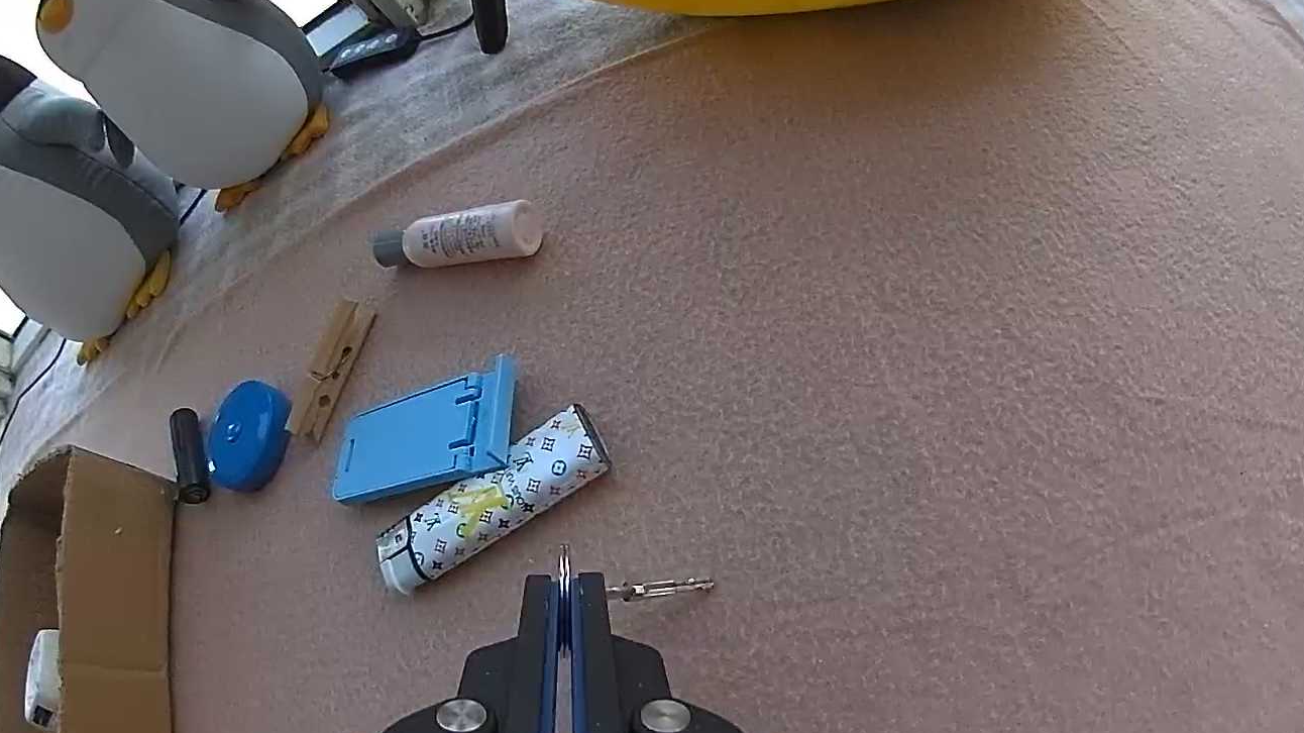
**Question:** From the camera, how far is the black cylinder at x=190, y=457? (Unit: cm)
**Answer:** 26.7 cm

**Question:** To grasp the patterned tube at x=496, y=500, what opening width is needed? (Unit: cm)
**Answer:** 2.0 cm

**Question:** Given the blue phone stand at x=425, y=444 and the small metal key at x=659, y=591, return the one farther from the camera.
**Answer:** The blue phone stand

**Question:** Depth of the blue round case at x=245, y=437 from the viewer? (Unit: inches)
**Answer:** 9.6 in

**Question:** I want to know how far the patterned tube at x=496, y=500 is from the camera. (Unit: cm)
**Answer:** 18.1 cm

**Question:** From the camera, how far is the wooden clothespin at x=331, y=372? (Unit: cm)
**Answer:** 23.6 cm

